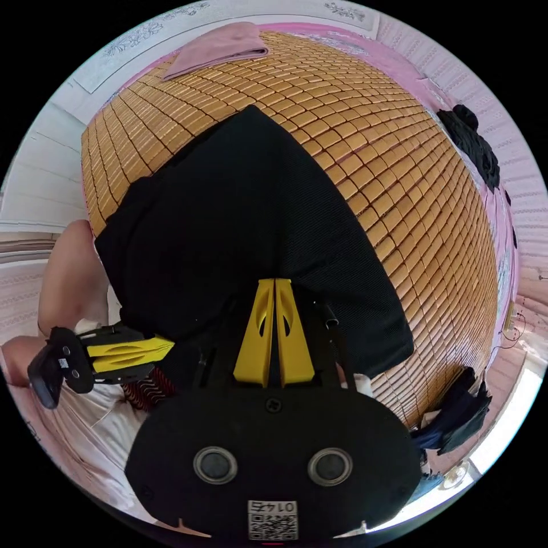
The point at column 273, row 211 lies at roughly 111 mm from the camera.
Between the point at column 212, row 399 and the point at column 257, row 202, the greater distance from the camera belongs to the point at column 257, row 202.
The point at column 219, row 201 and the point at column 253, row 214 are 30 mm apart.
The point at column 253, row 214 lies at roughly 111 mm from the camera.
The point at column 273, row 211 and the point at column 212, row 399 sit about 115 mm from each other.
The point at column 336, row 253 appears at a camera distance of 115 mm.
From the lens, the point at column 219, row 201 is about 111 mm away.
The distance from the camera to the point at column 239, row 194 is 110 mm.
